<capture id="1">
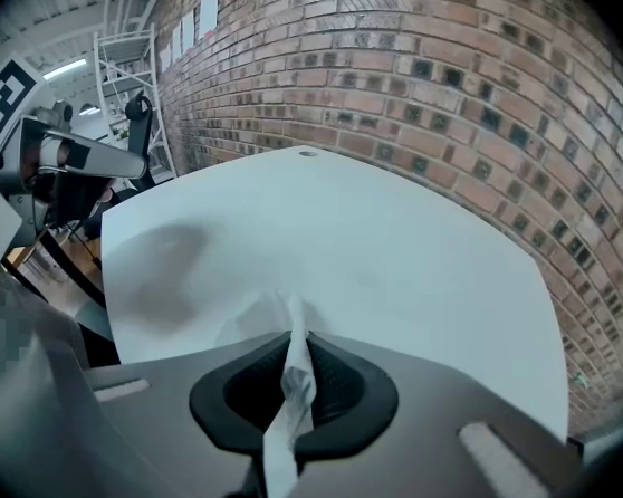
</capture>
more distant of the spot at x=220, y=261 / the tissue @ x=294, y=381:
the spot at x=220, y=261
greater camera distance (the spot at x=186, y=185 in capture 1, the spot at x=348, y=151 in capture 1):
the spot at x=348, y=151 in capture 1
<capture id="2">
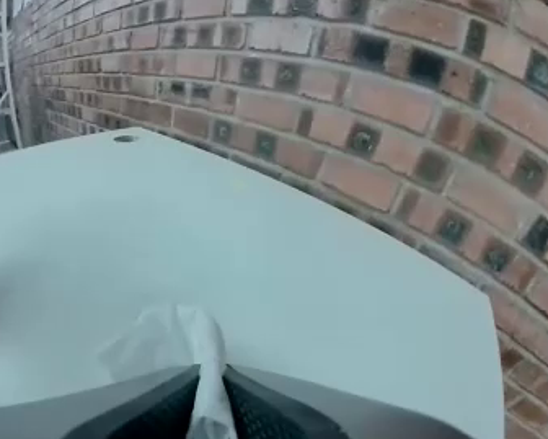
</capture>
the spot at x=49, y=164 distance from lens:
298 millimetres
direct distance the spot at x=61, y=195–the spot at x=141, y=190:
107 millimetres
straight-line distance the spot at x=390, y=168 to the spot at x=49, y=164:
536 millimetres
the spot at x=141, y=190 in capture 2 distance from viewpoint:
291 millimetres
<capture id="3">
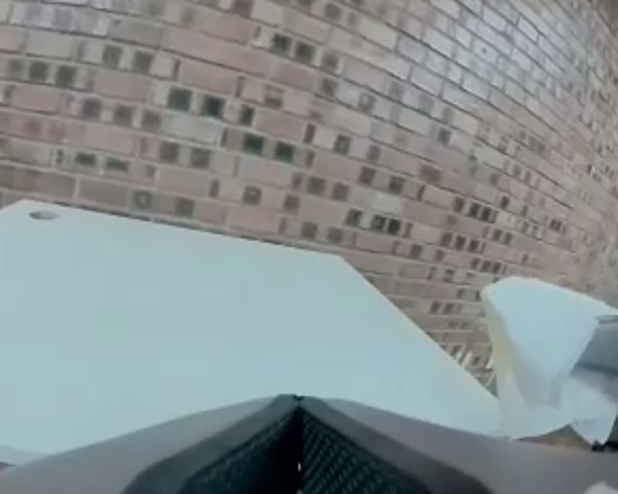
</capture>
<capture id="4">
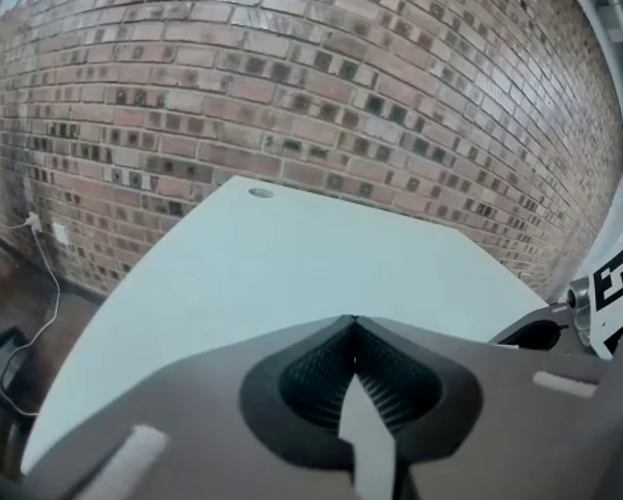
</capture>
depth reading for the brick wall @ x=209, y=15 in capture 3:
590 millimetres
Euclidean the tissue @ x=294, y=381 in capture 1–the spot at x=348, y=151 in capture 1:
565 millimetres
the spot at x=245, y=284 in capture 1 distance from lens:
136 millimetres
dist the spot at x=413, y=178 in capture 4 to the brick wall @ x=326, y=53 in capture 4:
443 millimetres
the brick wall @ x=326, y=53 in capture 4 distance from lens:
351 millimetres
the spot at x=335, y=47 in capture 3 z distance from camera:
704 millimetres
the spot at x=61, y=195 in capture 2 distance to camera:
236 millimetres
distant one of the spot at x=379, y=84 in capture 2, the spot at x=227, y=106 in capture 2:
the spot at x=227, y=106 in capture 2
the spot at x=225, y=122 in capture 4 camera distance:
442 millimetres
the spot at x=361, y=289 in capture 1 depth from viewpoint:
149 millimetres
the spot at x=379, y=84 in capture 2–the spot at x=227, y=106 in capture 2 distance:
263 millimetres
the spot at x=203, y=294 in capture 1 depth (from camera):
123 millimetres
